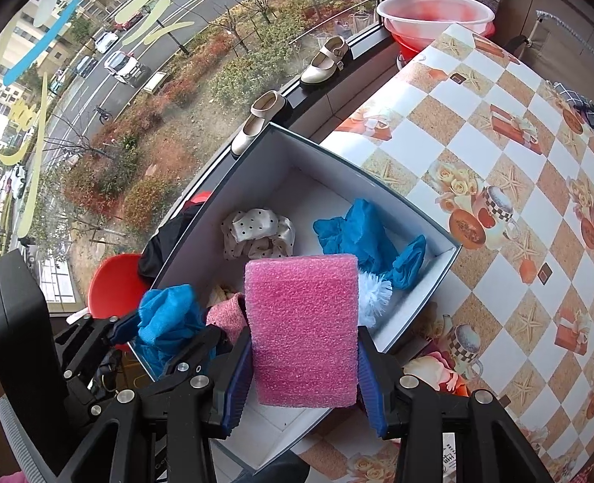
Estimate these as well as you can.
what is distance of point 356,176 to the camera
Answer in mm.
About 211 mm.
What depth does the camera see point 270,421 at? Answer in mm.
About 266 mm.
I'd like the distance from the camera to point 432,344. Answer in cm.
About 19.5 cm.
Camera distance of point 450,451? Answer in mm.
About 155 mm.
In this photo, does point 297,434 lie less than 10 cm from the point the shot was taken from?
No.
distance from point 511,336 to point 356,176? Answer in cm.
About 26.6 cm.
